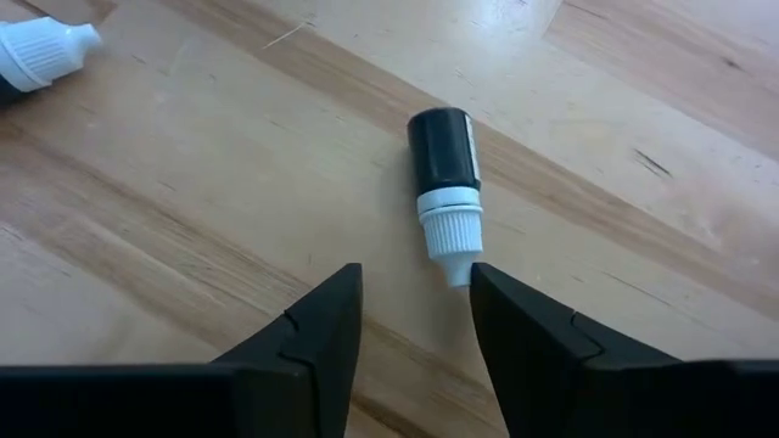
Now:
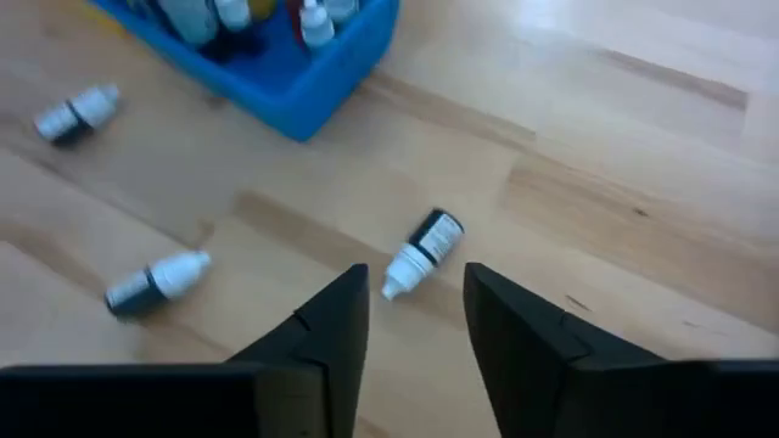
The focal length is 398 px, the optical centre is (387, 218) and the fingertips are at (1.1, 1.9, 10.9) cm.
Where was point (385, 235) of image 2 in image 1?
[392, 49]
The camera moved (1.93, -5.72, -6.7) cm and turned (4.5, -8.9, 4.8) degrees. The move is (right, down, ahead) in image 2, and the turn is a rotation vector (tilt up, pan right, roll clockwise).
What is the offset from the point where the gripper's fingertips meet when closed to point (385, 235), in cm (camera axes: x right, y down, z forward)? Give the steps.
In image 1: (392, 49)
Lens distortion: small
With the camera's turn undone = (392, 49) rotated by (-4.5, 8.9, -4.8) degrees = (441, 81)
Shift in y = 81 - 235 = -154 px
Pixels from centre = 81 - 218 = -137 px
Depth = (focal length * move down - pixels from centre * move ahead) / shift = (398 * (-5.72) - (-137) * (-6.7)) / (-154) = (-2276.56 - 917.9) / (-154) = -3194.46 / (-154) = 20.7 cm
Right of the camera = (x - centre x) * depth / focal length = (385 - 387) * 20.7 / 398 = -0.1 cm
Down from the camera = (y - centre y) * depth / focal length = (235 - 218) * 20.7 / 398 = 0.9 cm
From the fingertips = (right, down, depth) - fingertips = (-0.1, 0.9, 20.7) - (1.1, 1.9, 10.9) = (-1.2, -1.0, 9.8) cm
Would closing now pinch that exact spot? no
